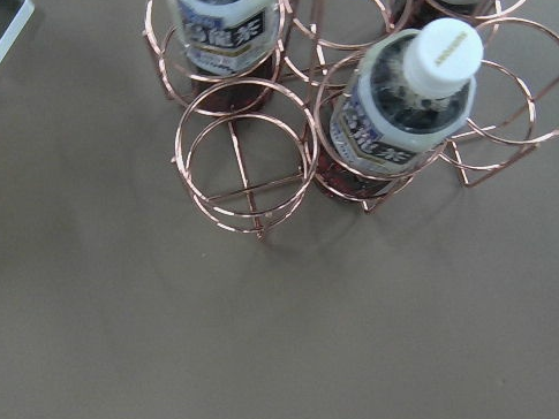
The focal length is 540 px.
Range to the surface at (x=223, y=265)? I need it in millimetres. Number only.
423
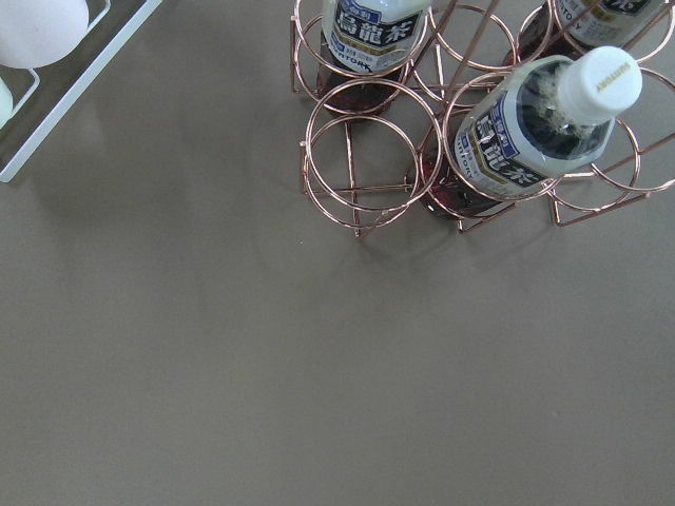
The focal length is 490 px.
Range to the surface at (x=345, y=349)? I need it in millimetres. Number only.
399
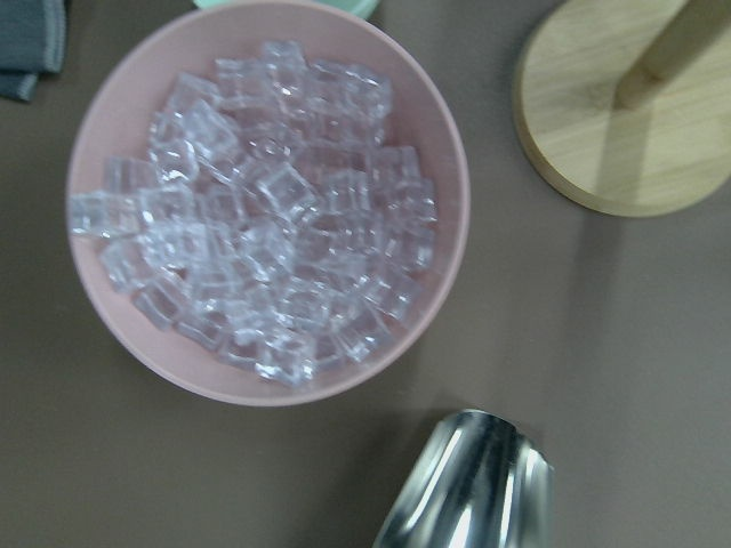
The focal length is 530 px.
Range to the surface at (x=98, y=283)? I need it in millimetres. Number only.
287
